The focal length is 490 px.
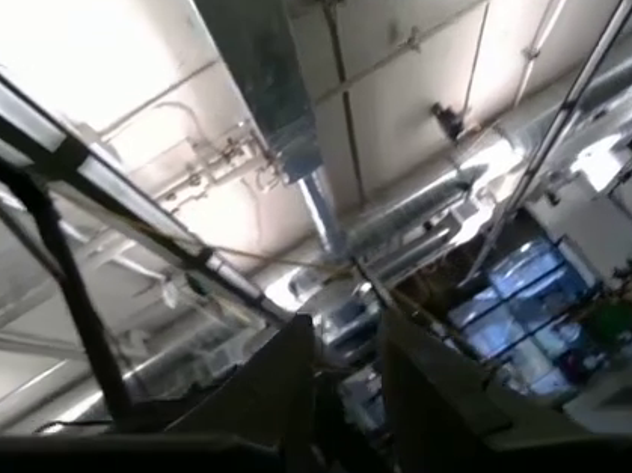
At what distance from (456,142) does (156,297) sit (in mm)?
2992

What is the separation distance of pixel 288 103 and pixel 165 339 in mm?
2793

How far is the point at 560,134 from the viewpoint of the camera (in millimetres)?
4426

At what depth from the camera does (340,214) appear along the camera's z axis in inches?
180.44

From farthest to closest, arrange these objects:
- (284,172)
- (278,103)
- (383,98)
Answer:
(383,98) > (284,172) > (278,103)

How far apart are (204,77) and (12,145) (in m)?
1.292

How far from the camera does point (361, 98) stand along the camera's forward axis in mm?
3383

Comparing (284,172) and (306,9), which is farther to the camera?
(284,172)

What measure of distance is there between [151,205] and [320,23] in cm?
137.5

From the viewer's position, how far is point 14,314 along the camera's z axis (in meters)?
3.086

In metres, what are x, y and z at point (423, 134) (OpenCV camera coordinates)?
(0.901, -0.858, 4.182)

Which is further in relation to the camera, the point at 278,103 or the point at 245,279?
the point at 245,279

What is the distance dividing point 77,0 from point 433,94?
2627 mm

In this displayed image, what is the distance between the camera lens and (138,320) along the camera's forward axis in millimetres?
4196

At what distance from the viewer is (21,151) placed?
145.3cm

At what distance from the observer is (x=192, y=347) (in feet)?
14.887

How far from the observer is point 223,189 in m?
3.276

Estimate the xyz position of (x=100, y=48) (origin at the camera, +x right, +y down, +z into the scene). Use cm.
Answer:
(-94.0, -81.7, 211.9)

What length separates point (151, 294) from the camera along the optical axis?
157.66 inches

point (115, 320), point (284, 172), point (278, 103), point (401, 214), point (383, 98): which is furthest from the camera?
point (401, 214)

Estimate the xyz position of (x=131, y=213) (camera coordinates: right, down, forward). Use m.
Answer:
(-0.760, -0.096, 2.004)

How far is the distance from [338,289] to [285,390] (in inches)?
202.72
